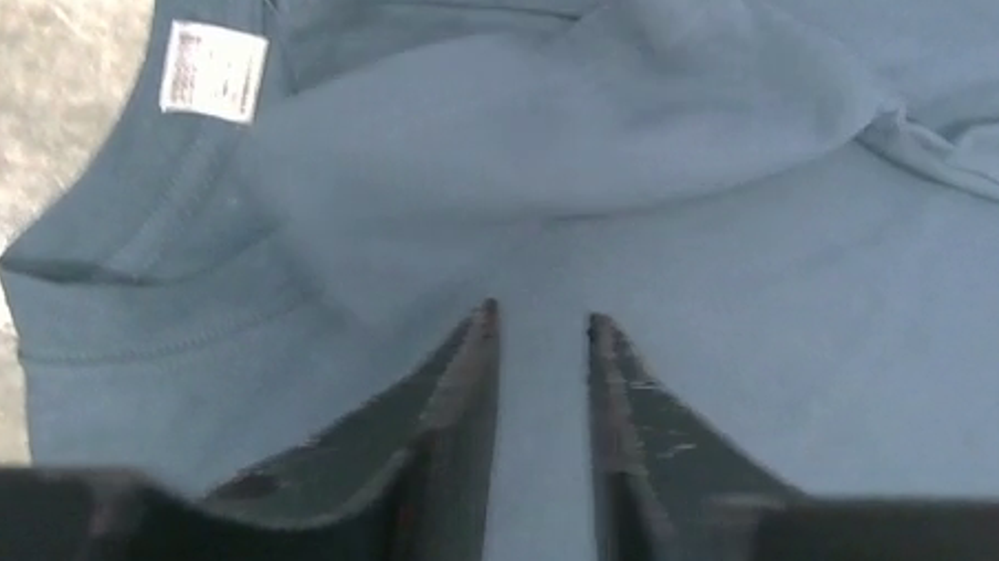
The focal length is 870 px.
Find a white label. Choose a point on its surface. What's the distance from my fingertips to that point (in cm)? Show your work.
Where the fingertips would meet: at (543, 329), depth ≈ 14.9 cm
White label: at (215, 65), depth ≈ 26.0 cm
Ahead = object depth - fingertip depth = 26.0 - 14.9 = 11.1 cm
Right of the fingertips ≈ -10.4 cm
Down from the fingertips ≈ -6.6 cm
Straight-line distance = sqrt(ahead^2 + right^2 + down^2) = sqrt(11.1^2 + (-10.4)^2 + (-6.6)^2) = 16.6 cm
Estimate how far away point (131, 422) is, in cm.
26.9
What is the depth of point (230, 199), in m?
0.269
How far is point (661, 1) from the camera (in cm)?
31.1
